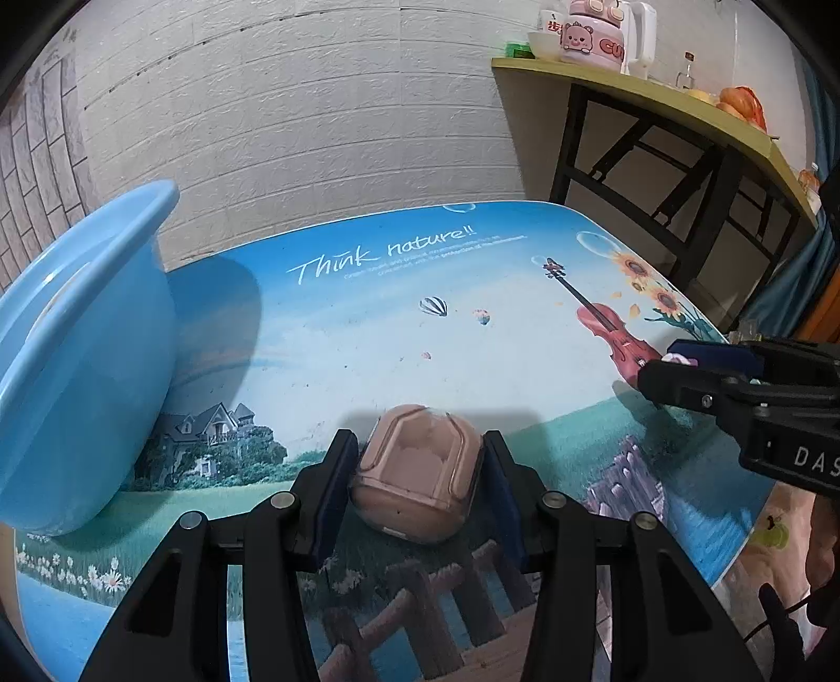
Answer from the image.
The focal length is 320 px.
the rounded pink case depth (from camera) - 9.6 cm.
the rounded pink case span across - 3.8 cm.
